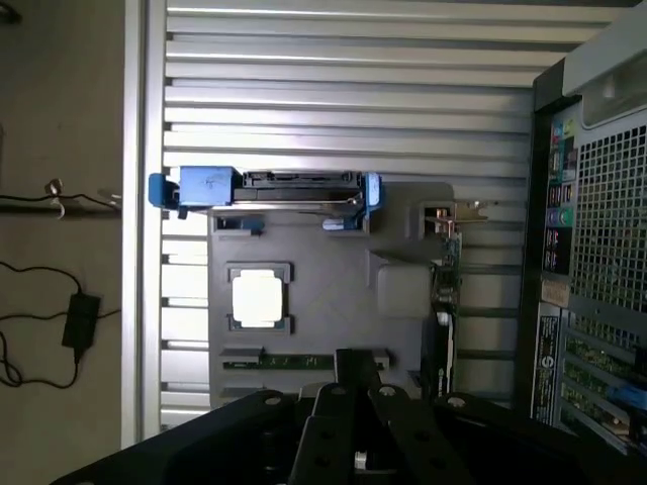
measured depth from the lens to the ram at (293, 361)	0.348 m
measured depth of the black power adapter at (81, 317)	1.246 m
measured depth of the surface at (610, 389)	0.274 m
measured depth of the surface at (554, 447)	0.084 m
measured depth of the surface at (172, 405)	0.370 m
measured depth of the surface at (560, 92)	0.296 m
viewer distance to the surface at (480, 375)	0.362 m
